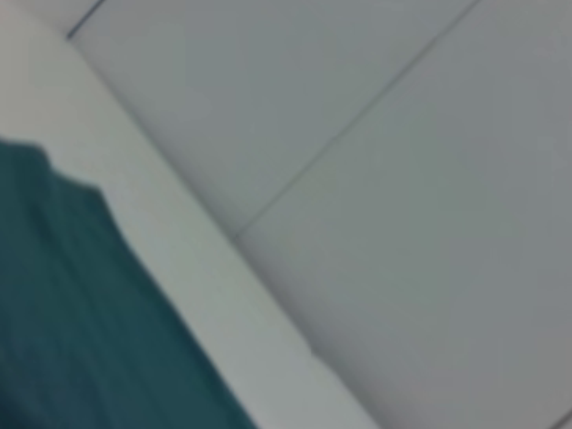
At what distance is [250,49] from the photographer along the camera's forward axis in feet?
3.755

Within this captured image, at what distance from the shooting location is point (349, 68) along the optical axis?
1.080m

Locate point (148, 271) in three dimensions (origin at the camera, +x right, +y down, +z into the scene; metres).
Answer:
(-0.103, 0.043, 0.716)

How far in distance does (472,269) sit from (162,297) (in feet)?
1.293

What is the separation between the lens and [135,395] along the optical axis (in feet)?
1.728

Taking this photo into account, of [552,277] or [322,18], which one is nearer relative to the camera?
[552,277]

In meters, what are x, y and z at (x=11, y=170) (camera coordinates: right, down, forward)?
(-0.189, -0.030, 0.652)

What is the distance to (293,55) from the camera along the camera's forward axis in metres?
1.116

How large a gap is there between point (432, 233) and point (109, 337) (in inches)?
19.94

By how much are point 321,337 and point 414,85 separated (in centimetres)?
28.8

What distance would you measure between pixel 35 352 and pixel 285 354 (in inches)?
16.51

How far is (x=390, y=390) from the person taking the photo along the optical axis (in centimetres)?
98.2

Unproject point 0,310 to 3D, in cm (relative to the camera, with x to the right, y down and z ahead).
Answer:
(-14.5, 4.9, 48.2)

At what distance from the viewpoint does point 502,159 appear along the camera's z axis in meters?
0.983

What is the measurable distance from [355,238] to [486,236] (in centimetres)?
13.8

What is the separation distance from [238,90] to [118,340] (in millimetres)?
613

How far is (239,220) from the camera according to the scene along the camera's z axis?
110.2 cm

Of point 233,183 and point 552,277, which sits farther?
point 233,183

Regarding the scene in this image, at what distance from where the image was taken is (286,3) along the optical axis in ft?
3.722

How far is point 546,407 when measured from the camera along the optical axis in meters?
0.915
